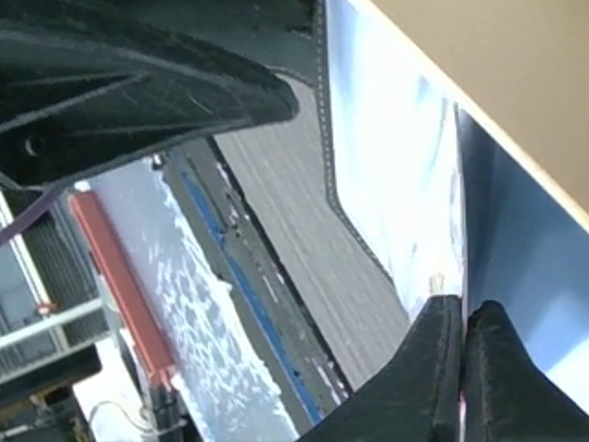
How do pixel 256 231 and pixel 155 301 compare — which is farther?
pixel 155 301

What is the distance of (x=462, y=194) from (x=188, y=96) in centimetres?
7.8

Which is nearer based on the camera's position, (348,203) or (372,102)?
(372,102)

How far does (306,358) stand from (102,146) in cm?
18.0

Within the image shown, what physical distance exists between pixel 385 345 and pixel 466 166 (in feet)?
0.41

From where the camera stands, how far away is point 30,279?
12.932 ft

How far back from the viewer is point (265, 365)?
436mm

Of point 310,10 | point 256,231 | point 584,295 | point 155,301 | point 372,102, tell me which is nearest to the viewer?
point 584,295

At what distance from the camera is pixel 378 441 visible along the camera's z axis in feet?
0.26

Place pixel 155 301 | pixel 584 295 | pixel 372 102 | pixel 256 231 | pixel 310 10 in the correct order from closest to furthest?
1. pixel 584 295
2. pixel 372 102
3. pixel 310 10
4. pixel 256 231
5. pixel 155 301

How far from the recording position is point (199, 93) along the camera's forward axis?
0.20m

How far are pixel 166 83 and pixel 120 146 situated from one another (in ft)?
0.10

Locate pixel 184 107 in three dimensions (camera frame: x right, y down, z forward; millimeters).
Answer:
(-26, -28, 211)

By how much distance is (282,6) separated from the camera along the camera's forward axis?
216mm

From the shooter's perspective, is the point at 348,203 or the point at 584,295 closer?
the point at 584,295

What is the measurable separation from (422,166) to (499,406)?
0.10m

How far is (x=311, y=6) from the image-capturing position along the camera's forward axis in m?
0.21

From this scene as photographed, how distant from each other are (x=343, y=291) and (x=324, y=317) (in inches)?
1.36

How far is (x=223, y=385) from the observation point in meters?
0.60

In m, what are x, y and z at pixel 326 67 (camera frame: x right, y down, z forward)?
(0.009, -0.041, 0.214)

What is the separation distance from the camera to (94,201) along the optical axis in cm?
85.4

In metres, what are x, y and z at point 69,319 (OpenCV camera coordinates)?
(-0.980, 0.445, 3.917)

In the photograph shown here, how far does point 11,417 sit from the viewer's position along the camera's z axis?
12.926 feet
